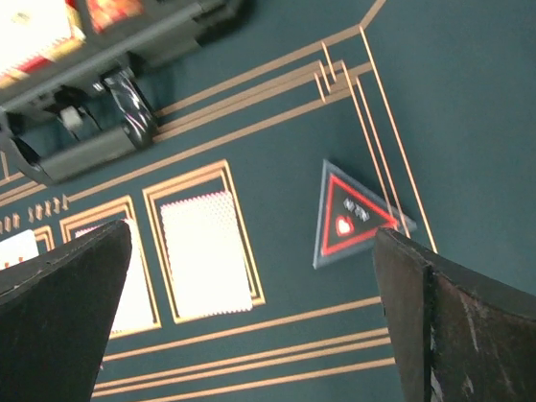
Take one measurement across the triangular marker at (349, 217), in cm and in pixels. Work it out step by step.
Physical size ≈ 5.3 cm
Edge pixels: (317, 214), (398, 222)
Size in the image = sqrt((398 - 317)^2 + (222 - 214)^2) = 81 px
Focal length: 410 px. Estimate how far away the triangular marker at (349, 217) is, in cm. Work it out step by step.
Distance = focal length * physical size / size in the image = 410 * 5.3 / 81 = 26.8 cm
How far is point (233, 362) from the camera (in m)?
0.30
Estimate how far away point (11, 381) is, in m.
0.08
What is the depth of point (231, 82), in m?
0.31
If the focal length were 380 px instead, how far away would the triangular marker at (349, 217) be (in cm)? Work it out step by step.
Distance = focal length * physical size / size in the image = 380 * 5.3 / 81 = 24.9 cm
